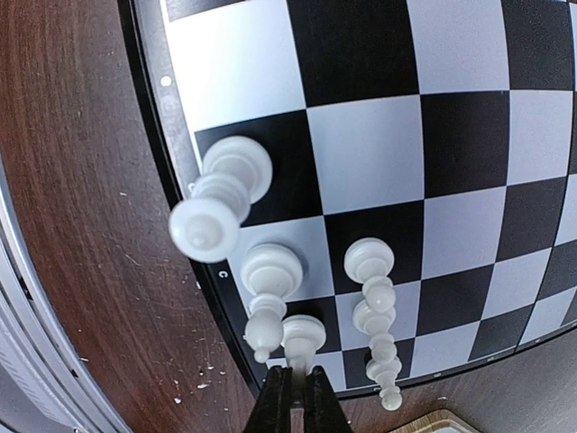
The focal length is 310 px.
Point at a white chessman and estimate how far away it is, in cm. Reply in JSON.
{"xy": [205, 221], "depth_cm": 4.9}
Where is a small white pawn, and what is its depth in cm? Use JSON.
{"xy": [370, 259], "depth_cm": 9.0}
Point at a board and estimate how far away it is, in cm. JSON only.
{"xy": [413, 122], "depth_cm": 7.7}
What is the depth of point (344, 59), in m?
0.071
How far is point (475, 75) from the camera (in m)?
0.070
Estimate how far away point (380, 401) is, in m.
0.164
